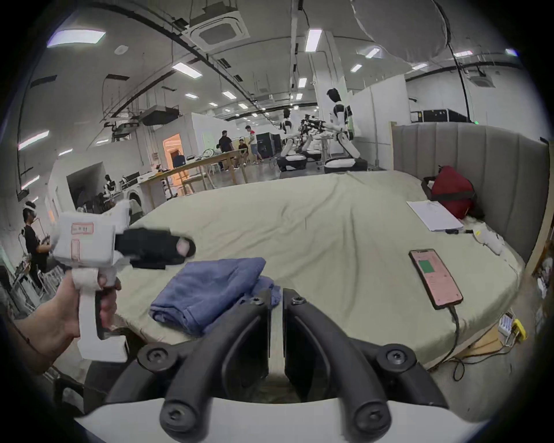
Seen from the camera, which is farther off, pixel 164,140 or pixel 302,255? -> pixel 164,140
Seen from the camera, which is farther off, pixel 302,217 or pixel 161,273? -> pixel 302,217
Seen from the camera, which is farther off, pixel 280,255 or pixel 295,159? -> pixel 295,159
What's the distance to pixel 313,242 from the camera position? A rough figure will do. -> ~0.41 m
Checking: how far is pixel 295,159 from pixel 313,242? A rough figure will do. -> ~3.59 m
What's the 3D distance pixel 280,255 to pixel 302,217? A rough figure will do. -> ~0.20 m
